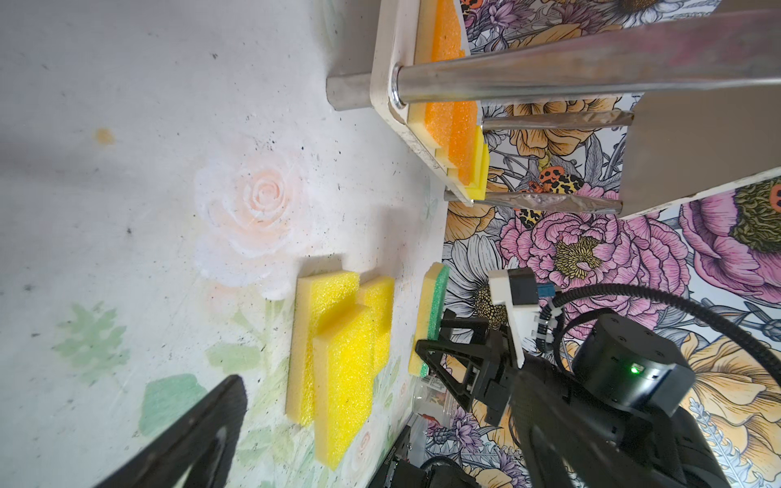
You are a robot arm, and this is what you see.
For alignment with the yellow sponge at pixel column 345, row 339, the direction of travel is left.
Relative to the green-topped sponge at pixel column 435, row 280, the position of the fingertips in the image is lower.
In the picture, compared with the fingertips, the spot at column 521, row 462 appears lower.
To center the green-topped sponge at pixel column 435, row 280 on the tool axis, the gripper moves 2.5 inches right and 4.2 inches down.
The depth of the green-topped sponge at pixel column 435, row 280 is 13.2 inches.
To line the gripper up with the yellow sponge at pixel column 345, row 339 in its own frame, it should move 1.2 inches left and 3.5 inches down.
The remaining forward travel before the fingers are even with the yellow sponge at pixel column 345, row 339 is 4.2 inches.
